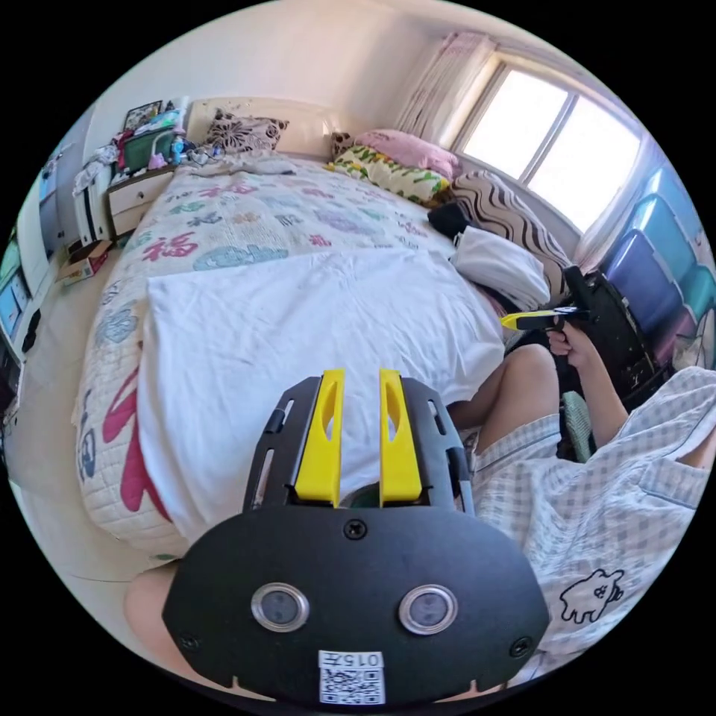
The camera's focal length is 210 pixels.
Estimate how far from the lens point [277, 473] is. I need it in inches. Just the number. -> 2.5
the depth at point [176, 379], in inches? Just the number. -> 5.5
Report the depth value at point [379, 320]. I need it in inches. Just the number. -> 10.9
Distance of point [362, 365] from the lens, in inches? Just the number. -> 8.9
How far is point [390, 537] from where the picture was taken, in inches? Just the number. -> 1.7
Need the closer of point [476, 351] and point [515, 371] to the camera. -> point [476, 351]
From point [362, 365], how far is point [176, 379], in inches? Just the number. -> 7.3
